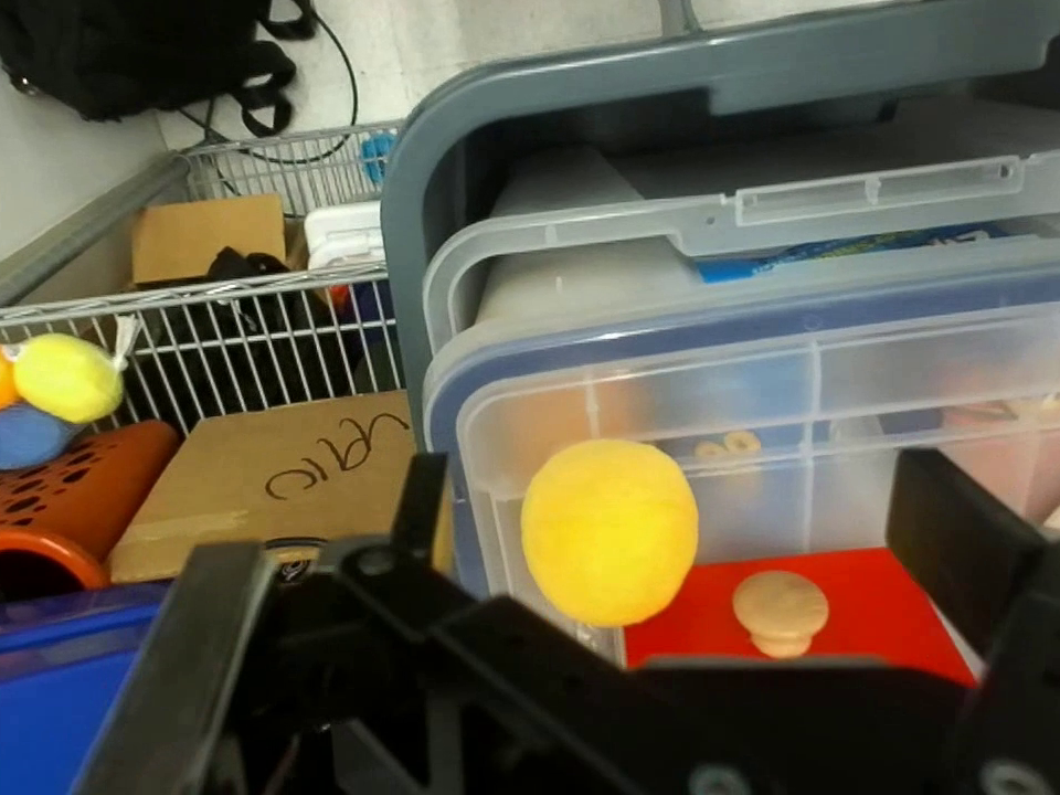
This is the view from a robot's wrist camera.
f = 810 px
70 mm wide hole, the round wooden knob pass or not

Yes

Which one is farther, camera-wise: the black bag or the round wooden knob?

The black bag

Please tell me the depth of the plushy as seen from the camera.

About 276 mm

